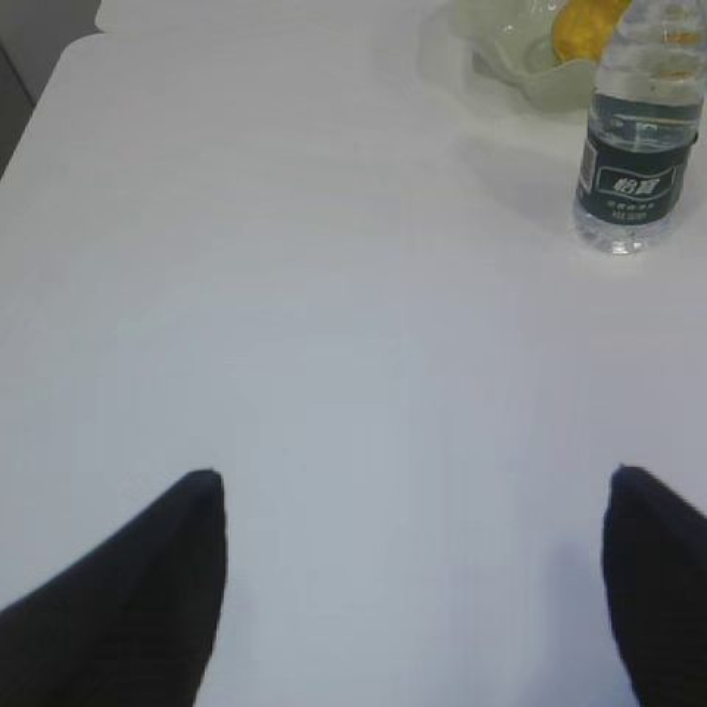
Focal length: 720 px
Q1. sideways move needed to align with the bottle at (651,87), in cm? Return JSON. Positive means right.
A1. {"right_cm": 11.8}

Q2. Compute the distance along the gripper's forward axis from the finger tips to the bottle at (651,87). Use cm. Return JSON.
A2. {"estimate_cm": 27.4}

